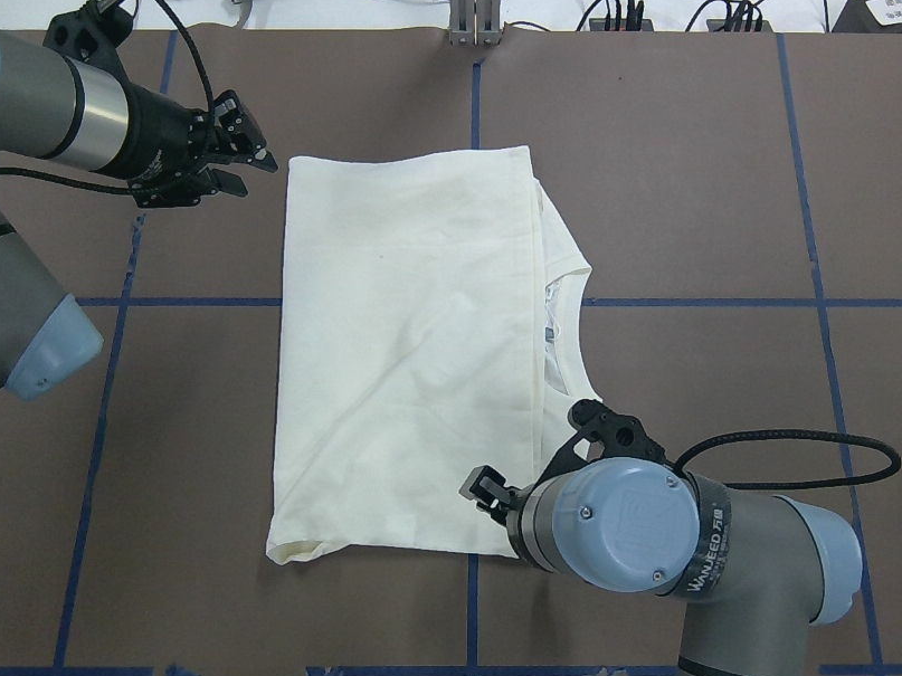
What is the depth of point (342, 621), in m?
0.774
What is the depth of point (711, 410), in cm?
85.7
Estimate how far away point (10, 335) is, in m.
0.546
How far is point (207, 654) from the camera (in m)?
0.761
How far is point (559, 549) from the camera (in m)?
0.499
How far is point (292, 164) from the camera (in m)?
0.954
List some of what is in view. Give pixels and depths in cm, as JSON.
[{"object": "black labelled box", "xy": [866, 13], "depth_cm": 111.8}, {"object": "aluminium frame post", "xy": [473, 19], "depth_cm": 99.1}]
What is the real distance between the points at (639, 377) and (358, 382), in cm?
31.1
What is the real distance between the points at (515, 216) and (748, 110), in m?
0.343
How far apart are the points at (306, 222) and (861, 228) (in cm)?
66.1
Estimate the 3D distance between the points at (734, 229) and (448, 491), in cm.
47.0
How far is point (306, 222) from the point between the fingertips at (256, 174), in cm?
15.3
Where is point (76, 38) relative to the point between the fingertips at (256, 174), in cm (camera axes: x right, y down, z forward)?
-9.2, -6.1, -15.7
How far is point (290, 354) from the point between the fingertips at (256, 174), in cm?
19.5
